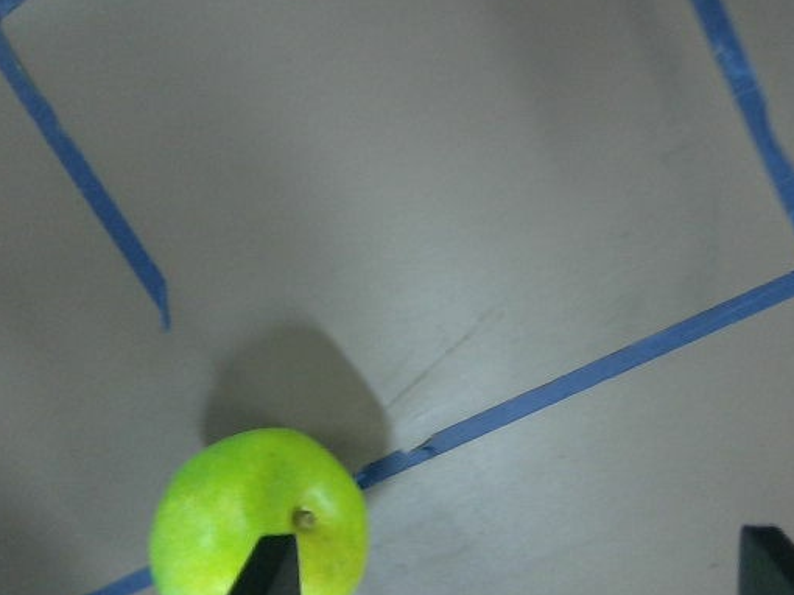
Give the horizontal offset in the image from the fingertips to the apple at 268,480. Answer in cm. My estimate is 8.3 centimeters to the left.
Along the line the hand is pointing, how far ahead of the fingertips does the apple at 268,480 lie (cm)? 10.4 centimeters more.
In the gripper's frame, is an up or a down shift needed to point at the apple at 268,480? The gripper should go down.
